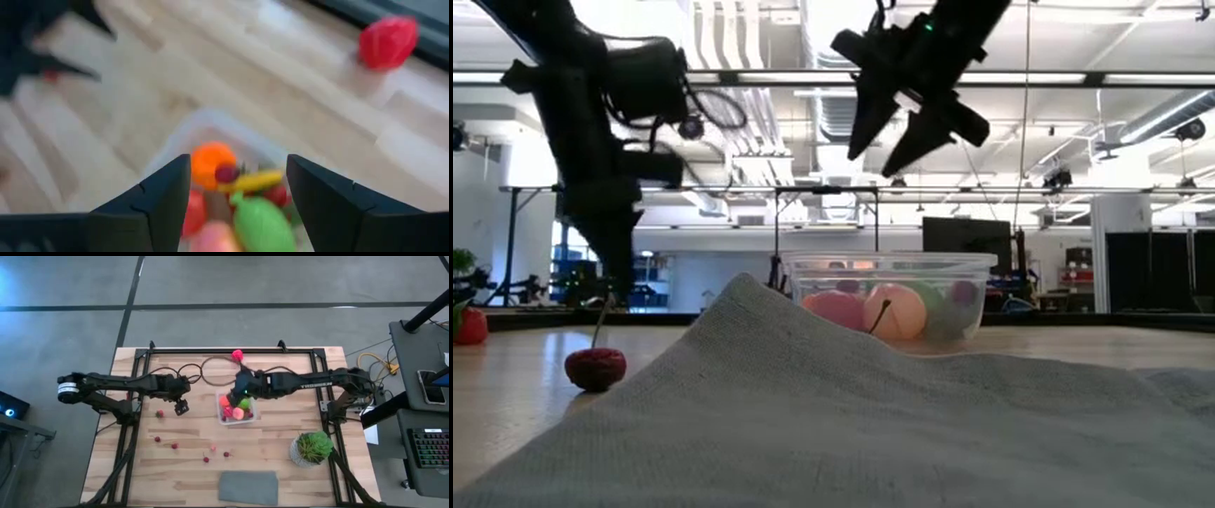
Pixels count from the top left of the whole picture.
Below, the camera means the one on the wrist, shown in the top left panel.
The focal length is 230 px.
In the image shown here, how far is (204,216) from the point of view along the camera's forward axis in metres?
0.225

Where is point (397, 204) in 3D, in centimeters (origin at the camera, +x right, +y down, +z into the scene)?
(4.8, 2.2, 6.3)

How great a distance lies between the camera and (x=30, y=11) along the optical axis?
8.40 inches

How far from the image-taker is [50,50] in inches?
15.10

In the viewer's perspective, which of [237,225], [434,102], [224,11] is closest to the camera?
[237,225]

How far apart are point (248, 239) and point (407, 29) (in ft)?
0.937

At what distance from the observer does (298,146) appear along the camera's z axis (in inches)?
10.78

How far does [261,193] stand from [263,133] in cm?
8.3

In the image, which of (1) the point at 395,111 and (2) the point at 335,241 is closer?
(2) the point at 335,241

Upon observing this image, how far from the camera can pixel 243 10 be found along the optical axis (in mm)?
361

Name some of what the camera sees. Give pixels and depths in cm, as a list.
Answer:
- produce (241, 203): 21.5 cm

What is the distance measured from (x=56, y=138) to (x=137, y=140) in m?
0.123

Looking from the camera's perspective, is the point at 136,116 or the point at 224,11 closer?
the point at 136,116

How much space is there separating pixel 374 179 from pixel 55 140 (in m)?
0.411

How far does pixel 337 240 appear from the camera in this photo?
70mm

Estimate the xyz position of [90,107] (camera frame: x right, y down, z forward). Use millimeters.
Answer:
(-195, -25, 331)

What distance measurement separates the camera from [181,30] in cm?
36.4

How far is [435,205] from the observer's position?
0.769ft
